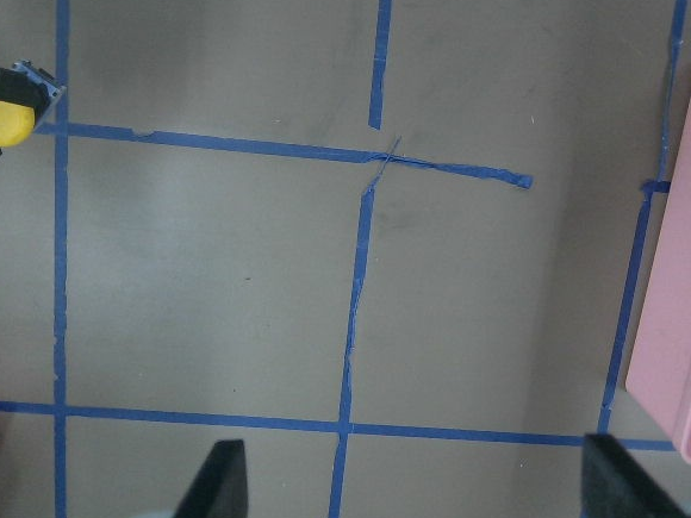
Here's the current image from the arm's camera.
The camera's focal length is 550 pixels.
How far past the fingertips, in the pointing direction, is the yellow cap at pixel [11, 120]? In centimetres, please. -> 15.9 centimetres
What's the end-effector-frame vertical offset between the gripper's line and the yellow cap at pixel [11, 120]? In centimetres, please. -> 11.5 centimetres up
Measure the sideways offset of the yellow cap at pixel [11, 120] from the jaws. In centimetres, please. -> 21.4 centimetres left
